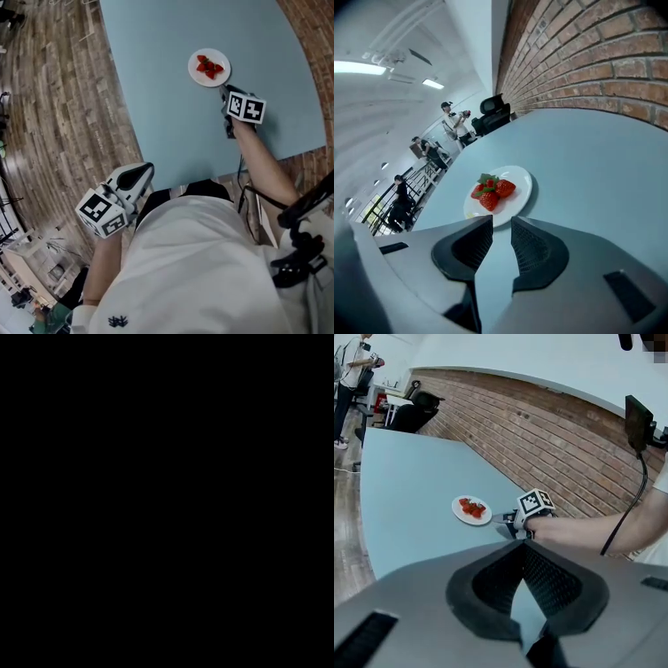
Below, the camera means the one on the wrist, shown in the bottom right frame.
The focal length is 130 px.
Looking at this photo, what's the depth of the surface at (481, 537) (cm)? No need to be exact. 44 centimeters.
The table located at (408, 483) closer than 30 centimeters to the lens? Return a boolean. False
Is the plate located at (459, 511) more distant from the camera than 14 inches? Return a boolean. True
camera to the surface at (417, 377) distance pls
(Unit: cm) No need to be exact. 196 centimeters.
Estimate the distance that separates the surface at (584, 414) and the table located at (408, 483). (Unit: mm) 902 millimeters.
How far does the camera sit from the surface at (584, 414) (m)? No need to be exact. 0.54 meters.
